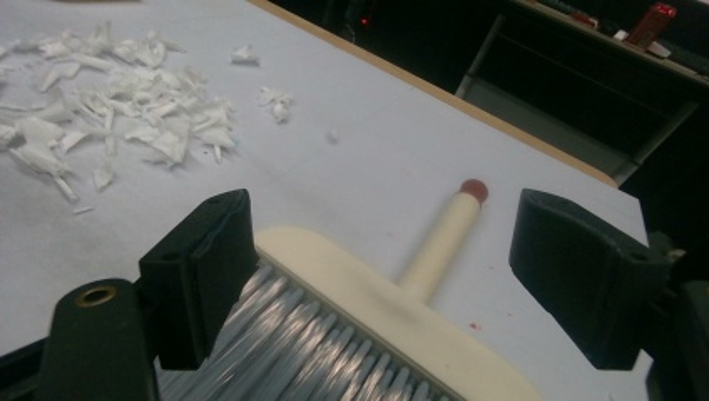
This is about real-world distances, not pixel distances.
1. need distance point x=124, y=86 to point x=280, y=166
about 13.5 centimeters
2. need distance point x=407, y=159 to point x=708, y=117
about 150.9 centimeters
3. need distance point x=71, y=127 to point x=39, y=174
about 4.4 centimeters
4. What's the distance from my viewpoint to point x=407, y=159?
about 32.0 centimeters
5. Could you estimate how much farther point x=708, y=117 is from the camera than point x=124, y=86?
about 97.1 centimeters
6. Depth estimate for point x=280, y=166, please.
about 26.1 centimeters
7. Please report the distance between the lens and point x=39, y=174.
about 19.4 centimeters
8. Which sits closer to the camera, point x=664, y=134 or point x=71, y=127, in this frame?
point x=71, y=127
